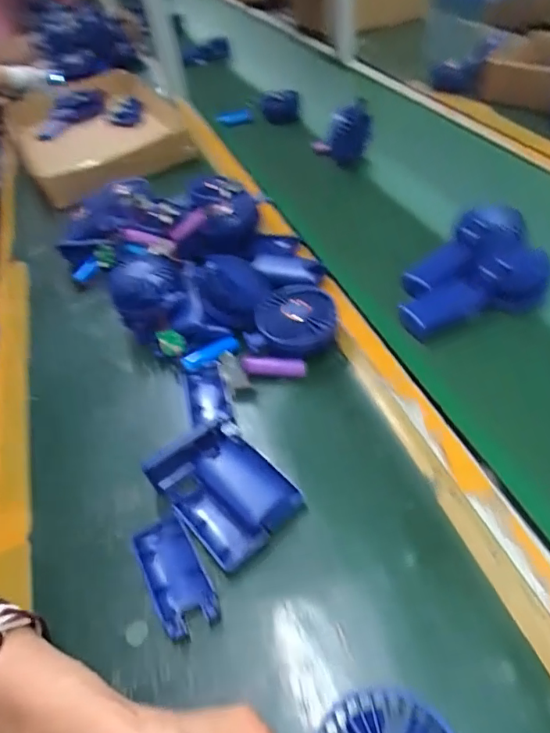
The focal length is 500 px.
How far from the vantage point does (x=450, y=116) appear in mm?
1017

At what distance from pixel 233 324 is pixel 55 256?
1.150 ft

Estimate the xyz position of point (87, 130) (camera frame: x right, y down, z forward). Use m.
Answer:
(-0.483, -0.605, 1.290)

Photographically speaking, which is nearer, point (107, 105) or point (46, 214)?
point (46, 214)

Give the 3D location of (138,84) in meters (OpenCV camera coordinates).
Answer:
(-0.336, -0.695, 1.236)

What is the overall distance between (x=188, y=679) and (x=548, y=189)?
2.810 feet

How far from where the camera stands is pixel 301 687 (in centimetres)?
34.7

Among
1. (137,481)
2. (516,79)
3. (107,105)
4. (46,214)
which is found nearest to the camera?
(137,481)

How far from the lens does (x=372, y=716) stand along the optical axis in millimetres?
303

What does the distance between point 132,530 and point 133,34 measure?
6.503ft

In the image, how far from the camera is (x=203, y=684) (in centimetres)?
35.2

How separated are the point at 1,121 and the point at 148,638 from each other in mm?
1442

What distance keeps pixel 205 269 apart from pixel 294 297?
110mm

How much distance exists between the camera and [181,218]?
2.333 ft

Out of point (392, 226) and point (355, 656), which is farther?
point (392, 226)

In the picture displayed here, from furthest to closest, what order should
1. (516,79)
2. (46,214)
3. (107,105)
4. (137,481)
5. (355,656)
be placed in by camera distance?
(107,105)
(516,79)
(46,214)
(137,481)
(355,656)

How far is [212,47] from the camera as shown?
148.6 cm

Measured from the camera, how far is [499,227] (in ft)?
2.05

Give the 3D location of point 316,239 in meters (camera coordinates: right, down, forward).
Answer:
(0.082, -0.248, 0.981)

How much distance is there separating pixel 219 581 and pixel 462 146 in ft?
3.69

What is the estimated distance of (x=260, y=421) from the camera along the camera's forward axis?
1.701 ft

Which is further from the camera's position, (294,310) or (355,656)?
(294,310)

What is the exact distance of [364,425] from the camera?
471 mm
